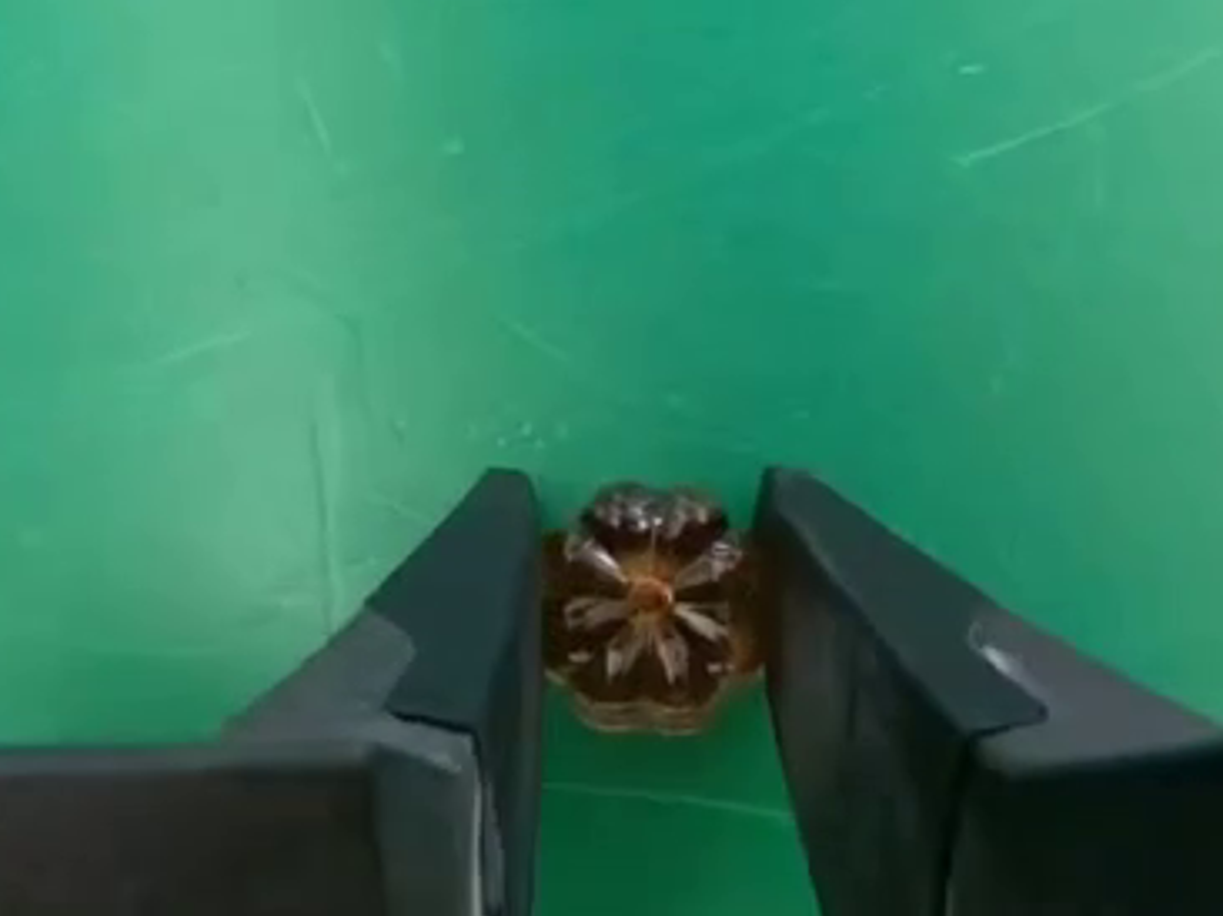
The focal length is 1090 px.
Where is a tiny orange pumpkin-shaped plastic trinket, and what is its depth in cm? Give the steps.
Pixel: (649, 576)
Opposite edges: (648, 729), (657, 489)
Span in the image = sqrt((657 - 648)^2 + (729 - 489)^2) = 240 px
Actual span ≈ 1.9 cm
Distance from the camera = focal length * actual span / span in the image = 1090 * 1.9 / 240 = 8.6 cm
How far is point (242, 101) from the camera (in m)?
0.091
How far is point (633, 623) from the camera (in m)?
0.084
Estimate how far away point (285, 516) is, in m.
0.088
